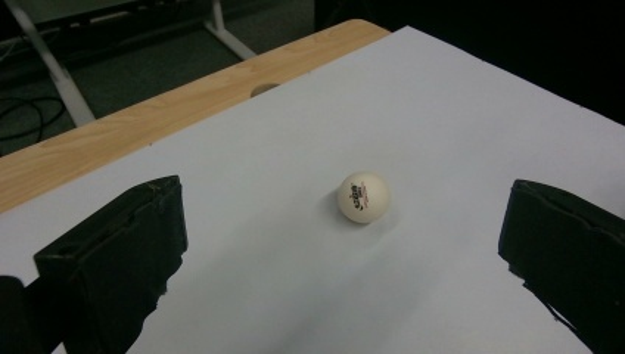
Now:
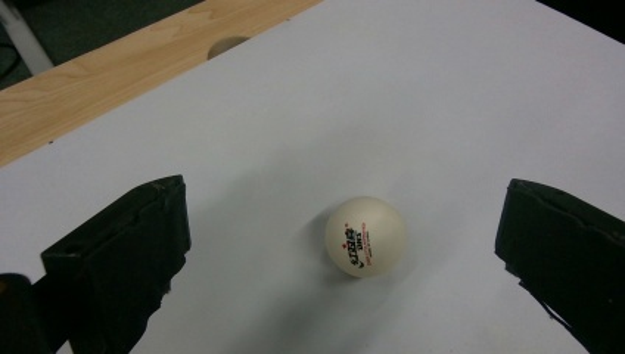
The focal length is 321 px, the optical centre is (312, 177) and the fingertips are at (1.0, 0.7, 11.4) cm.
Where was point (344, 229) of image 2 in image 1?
[350, 186]
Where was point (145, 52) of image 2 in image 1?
[206, 92]
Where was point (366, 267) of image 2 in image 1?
[364, 209]
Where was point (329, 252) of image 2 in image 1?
[340, 208]
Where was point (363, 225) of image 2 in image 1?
[362, 182]
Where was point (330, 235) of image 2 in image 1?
[341, 196]
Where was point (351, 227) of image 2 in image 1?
[354, 184]
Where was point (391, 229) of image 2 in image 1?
[382, 191]
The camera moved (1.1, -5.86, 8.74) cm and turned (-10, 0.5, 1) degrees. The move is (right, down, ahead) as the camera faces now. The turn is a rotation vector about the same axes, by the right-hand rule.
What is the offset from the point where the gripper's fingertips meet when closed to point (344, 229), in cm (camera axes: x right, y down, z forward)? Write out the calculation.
Match in image 1: (350, 186)
Lens distortion: small
Corrected for the turn = (350, 186) rotated by (10, -0.5, -1) degrees = (347, 129)
Disparity in y = 129 - 229 = -100 px
Pixels from centre = 129 - 177 = -48 px
Depth = (focal length · move down - pixels from centre · move ahead) / disparity = (321 · (-5.86) - (-48) · 8.74) / (-100) = (-1881.06 - (-419.52)) / (-100) = -1461.54 / (-100) = 14.6 cm
Right of the camera = (x - centre x) · depth / focal length = (344 - 312) · 14.6 / 321 = 1.5 cm
Down from the camera = (y - centre y) · depth / focal length = (229 - 177) · 14.6 / 321 = 2.4 cm
From the fingertips = (right, down, depth) - fingertips = (1.5, 2.4, 14.6) - (1.0, 0.7, 11.4) = (0.5, 1.7, 3.2) cm
If I closed now, would that point be between the fingertips? no
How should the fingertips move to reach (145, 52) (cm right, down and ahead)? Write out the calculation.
Match in image 1: (206, 92)
Lens distortion: small
Corrected for the turn = (206, 92) rotated by (10, -0.5, -1) degrees = (194, 30)
Disparity in x = 194 - 145 = 49 px
Pixels from centre = 194 - 312 = -118 px
Depth = (focal length · move right - pixels from centre · move ahead) / disparity = (321 · 1.1 - (-118) · 8.74) / 49 = (353.1 - (-1031.32)) / 49 = 1384.42 / 49 = 28.3 cm
Right of the camera ≈ -14.9 cm
Down from the camera ≈ -11.1 cm
From the fingertips = (right, down, depth) - fingertips = (-14.9, -11.1, 28.3) - (1.0, 0.7, 11.4) = (-15.9, -11.8, 16.9) cm
If I closed now, would that point be between the fingertips? no
